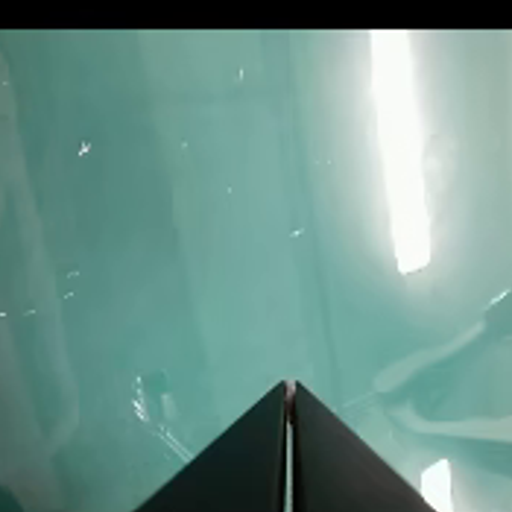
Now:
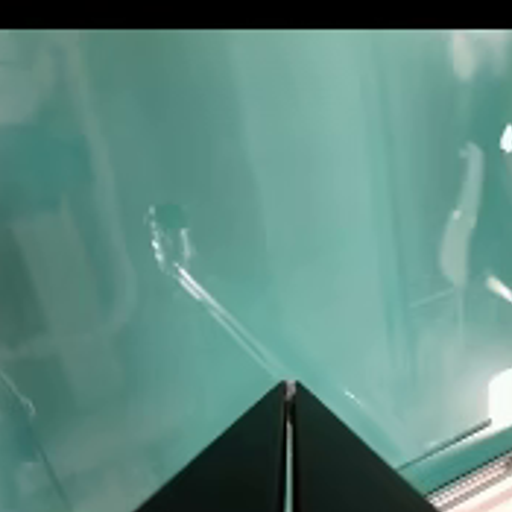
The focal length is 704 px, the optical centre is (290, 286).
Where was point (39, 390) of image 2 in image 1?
out of view
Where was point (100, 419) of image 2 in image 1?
out of view
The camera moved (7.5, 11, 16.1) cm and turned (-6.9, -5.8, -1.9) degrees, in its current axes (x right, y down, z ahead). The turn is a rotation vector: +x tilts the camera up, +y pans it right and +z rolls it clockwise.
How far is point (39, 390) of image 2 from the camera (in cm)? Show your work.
Same point in image 1: out of view, so can't triangulate
Depth by eye ≈ 30.3 cm
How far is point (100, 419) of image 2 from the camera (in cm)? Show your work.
Same point in image 1: out of view, so can't triangulate
Depth by eye ≈ 32.1 cm
